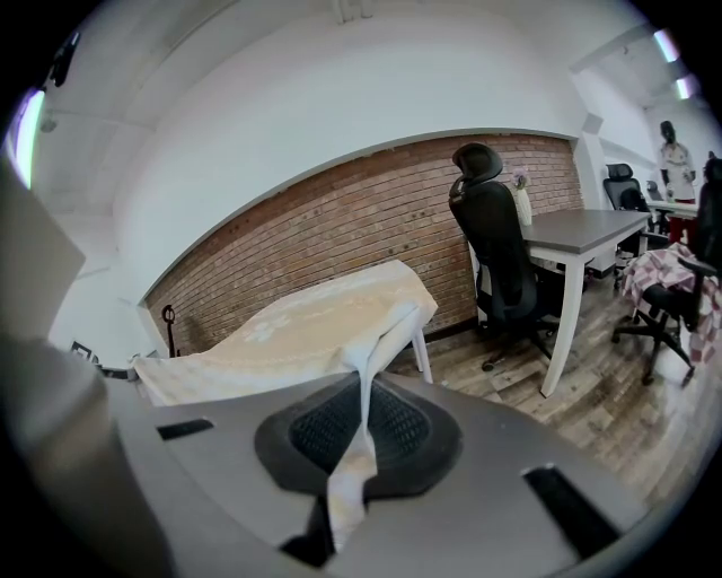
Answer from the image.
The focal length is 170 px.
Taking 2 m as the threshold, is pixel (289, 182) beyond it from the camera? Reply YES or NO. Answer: NO
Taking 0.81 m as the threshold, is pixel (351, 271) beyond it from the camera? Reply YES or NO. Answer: YES
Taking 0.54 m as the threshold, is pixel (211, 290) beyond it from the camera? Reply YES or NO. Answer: YES
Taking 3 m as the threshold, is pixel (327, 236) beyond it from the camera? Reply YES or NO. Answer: NO
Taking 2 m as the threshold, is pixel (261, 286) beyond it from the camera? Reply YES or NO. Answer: NO
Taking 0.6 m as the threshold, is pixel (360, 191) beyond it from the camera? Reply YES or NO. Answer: YES
